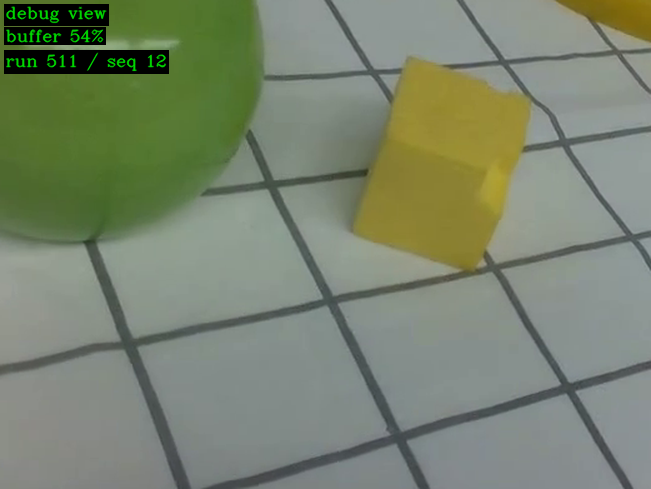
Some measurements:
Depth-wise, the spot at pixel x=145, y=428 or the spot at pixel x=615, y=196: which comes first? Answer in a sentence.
Measured from the camera, the closer of the spot at pixel x=145, y=428 and the spot at pixel x=615, y=196 is the spot at pixel x=145, y=428.
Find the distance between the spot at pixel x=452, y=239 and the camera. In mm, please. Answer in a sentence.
The distance from the camera to the spot at pixel x=452, y=239 is 280 millimetres.
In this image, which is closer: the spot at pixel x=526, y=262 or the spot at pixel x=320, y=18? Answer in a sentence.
Of the spot at pixel x=526, y=262 and the spot at pixel x=320, y=18, nearest the camera position is the spot at pixel x=526, y=262.
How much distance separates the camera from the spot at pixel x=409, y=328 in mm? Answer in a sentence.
The picture puts the spot at pixel x=409, y=328 at a depth of 270 millimetres.
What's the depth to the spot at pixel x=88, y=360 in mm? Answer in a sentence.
The camera is separated from the spot at pixel x=88, y=360 by 245 millimetres.
